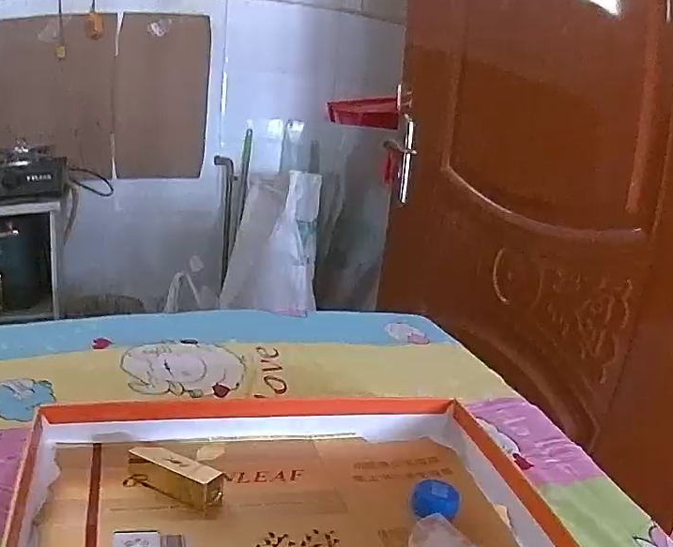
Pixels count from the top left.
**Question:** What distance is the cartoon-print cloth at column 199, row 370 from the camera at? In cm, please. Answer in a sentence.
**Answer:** The cartoon-print cloth at column 199, row 370 appears at a camera distance of 47.9 centimetres.

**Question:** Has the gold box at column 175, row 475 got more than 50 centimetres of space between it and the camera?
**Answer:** No.

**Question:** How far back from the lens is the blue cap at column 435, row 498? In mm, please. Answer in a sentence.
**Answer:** Along the camera's viewing axis, the blue cap at column 435, row 498 is 323 millimetres out.

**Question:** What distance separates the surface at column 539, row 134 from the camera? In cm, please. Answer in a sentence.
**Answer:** In this image, the depth of the surface at column 539, row 134 is roughly 83.8 centimetres.

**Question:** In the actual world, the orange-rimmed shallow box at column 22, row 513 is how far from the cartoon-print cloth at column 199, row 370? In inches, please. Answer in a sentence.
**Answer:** Going straight from the orange-rimmed shallow box at column 22, row 513 to the cartoon-print cloth at column 199, row 370 covers 9.6 inches.

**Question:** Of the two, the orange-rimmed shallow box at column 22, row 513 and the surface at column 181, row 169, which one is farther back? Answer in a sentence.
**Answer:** Of the orange-rimmed shallow box at column 22, row 513 and the surface at column 181, row 169, the more remote from the camera is the surface at column 181, row 169.

